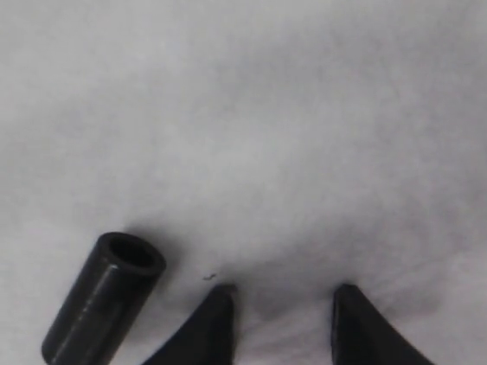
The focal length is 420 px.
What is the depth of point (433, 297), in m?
0.119
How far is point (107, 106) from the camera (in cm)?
10.4
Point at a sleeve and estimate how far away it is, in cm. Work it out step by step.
Position in the image: (103, 302)
Endpoints: (71, 289), (132, 324)
Size in pixels = √((132 − 71)² + (324 − 289)²) = 70 px
Real size ≈ 1.6 cm
Distance from the camera = focal length × real size / size in pixels = 420 × 1.6 / 70 = 9.6 cm
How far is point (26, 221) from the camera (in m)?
0.110
